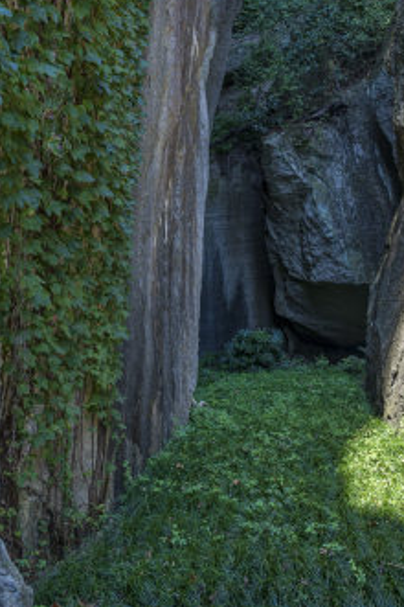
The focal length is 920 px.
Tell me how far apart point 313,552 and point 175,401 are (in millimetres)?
3085

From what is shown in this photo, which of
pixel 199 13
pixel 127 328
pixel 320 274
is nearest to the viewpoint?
pixel 127 328

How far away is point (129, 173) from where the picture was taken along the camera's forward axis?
6.23 meters

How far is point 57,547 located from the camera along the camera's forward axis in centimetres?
583

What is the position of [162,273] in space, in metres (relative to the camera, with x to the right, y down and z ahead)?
(-0.34, -0.28, 8.03)

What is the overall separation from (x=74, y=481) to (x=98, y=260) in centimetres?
136

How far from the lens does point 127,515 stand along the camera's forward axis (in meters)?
6.64

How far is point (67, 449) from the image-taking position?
574cm

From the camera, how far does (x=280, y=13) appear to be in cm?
1538

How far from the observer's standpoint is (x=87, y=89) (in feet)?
17.9

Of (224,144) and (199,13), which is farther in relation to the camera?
(224,144)

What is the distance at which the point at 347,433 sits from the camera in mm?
8677

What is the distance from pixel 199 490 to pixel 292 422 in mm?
2303

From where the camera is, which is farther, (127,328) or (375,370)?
(375,370)

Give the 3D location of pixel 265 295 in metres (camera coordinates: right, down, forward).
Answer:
(1.05, -0.16, 15.23)

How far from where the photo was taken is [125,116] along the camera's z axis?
6089 millimetres

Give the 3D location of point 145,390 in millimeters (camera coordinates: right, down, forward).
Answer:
(-440, 676, 7597)

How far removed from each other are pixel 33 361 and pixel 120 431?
1834mm

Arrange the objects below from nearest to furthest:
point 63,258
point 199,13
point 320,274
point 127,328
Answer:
point 63,258, point 127,328, point 199,13, point 320,274

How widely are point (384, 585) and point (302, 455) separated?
7.07 feet

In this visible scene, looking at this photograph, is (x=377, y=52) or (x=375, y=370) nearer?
(x=375, y=370)

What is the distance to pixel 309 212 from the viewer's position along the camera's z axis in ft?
45.9

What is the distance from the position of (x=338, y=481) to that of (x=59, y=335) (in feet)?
9.50
